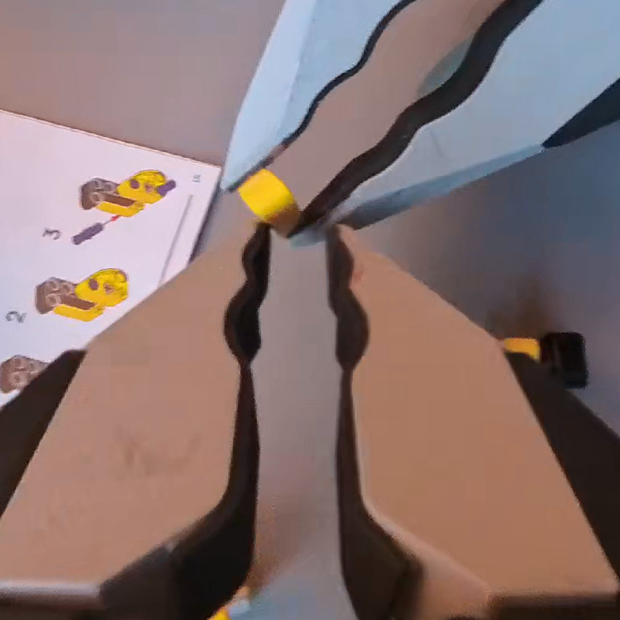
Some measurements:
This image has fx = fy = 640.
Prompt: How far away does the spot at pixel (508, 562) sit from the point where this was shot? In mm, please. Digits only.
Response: 68

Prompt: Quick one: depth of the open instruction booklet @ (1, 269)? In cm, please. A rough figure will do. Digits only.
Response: 20

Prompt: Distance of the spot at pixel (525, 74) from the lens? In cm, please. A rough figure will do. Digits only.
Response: 13

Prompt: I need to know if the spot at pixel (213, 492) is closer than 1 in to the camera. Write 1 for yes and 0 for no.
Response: 0

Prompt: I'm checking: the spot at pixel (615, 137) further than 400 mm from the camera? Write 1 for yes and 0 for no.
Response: 0

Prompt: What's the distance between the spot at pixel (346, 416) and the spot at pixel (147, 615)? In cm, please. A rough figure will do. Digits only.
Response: 3

